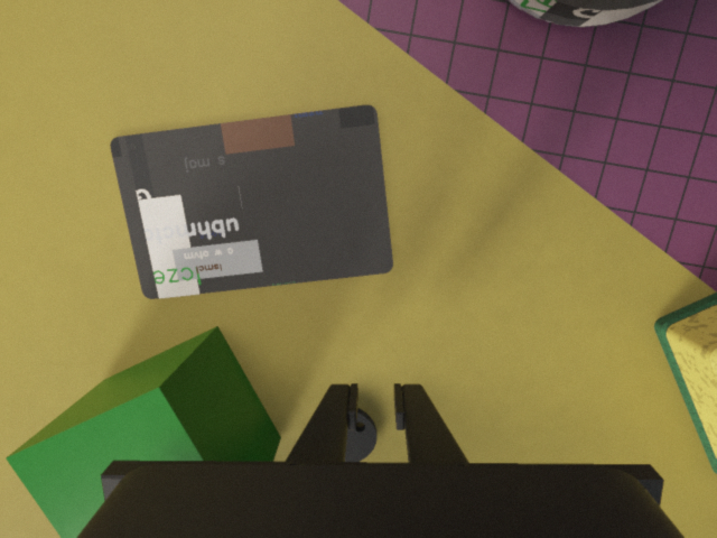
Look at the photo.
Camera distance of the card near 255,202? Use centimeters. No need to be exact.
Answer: 16 centimeters
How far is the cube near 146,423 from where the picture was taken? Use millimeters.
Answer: 122 millimeters
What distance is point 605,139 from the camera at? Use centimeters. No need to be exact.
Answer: 15 centimeters
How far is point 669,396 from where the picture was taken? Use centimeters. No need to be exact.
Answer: 17 centimeters
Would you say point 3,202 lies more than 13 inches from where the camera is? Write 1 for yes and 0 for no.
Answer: 0
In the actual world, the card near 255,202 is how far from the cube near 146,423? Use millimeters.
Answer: 73 millimeters
